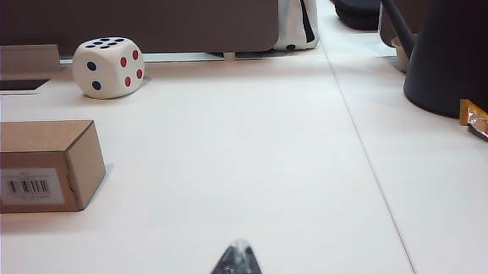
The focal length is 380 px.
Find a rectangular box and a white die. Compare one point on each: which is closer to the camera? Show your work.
Rectangular box: pixel (52, 160), depth ≈ 34.9 cm
White die: pixel (107, 63), depth ≈ 59.0 cm
Depths: 34.9 < 59.0
Closer to the camera: rectangular box
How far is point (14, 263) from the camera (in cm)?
31.3
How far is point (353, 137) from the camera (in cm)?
48.7
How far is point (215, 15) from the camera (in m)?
0.74
